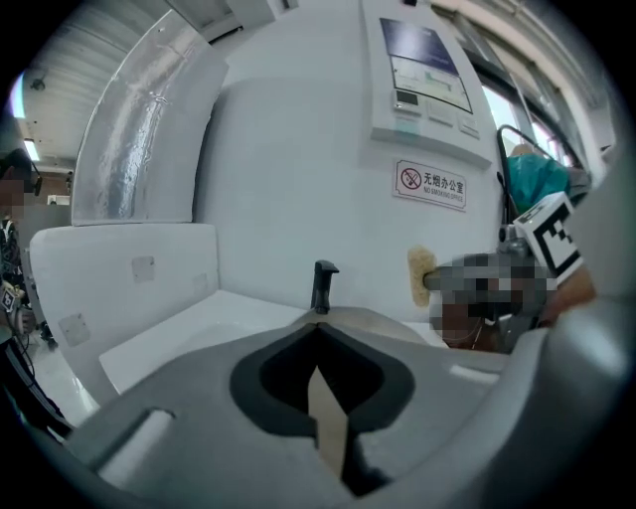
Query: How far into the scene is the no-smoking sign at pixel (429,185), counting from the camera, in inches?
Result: 14.2 inches.
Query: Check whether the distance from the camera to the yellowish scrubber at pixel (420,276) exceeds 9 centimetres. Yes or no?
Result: Yes.
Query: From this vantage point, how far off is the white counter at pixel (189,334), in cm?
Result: 25.5 centimetres.
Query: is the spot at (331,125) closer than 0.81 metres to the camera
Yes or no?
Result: Yes.
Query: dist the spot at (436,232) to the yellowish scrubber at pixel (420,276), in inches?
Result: 12.1 inches.
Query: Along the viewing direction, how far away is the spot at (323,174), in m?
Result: 0.405 metres.
